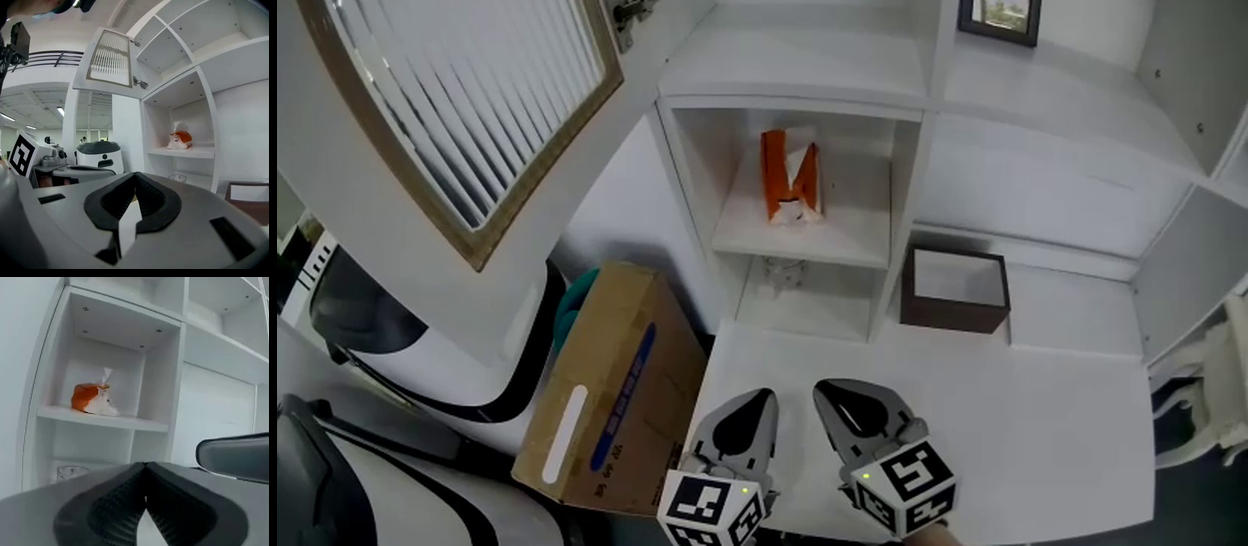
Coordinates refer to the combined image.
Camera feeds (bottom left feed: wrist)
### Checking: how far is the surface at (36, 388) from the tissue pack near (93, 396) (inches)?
4.4 inches.

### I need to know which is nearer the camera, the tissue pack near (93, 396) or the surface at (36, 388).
The surface at (36, 388).

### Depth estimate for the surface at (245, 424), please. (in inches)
29.8 inches.

